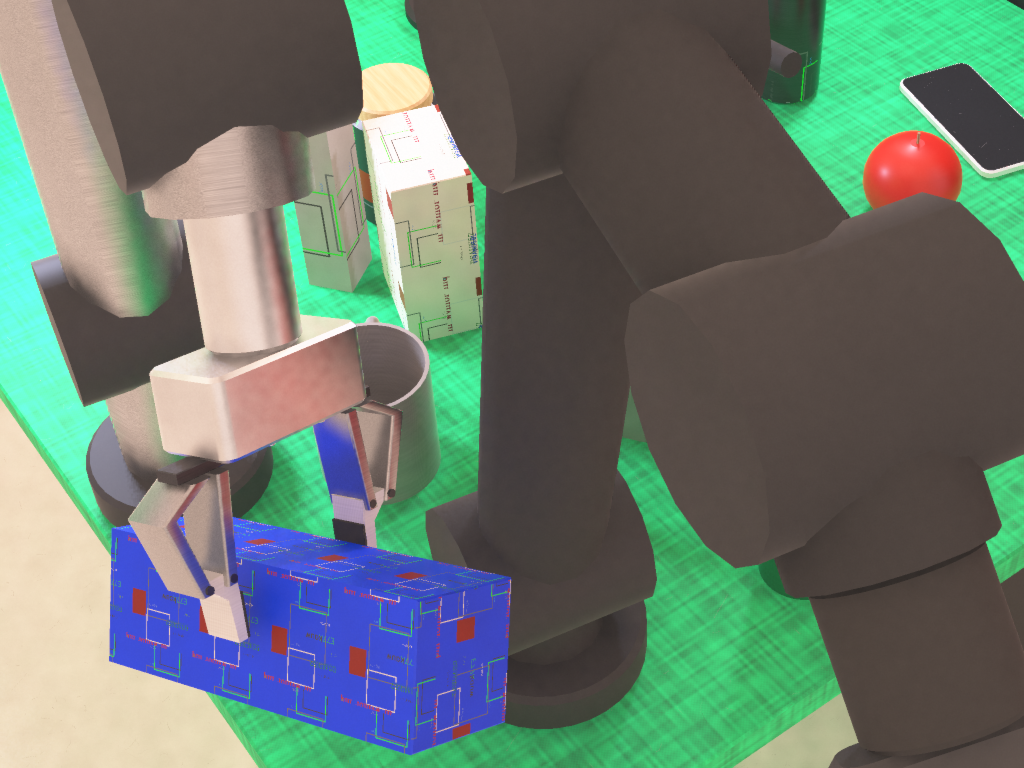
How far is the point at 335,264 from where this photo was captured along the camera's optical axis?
139.3cm

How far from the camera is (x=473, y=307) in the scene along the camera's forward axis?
1355 mm

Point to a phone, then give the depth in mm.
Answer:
(970, 117), 1521 mm

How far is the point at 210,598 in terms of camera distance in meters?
0.807

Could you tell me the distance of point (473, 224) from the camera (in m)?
1.295

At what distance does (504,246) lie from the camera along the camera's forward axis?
2.567 feet

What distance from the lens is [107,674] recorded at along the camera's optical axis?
2310 mm

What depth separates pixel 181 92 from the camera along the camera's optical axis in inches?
28.30

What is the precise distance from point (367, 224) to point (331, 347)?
66.9 cm

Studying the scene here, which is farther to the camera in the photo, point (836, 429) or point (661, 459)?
point (661, 459)

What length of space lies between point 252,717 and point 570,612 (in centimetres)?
23.7

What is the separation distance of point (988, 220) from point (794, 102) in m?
0.223

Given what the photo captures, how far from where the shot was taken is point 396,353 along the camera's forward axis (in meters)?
1.252

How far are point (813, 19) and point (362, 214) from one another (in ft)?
1.450

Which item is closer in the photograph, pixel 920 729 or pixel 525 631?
pixel 920 729

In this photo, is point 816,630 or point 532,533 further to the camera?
point 816,630

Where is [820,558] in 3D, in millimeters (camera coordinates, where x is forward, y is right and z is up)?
(587, 107, -61)

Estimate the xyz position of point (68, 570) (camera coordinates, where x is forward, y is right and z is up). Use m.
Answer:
(2.441, -0.641, -0.270)
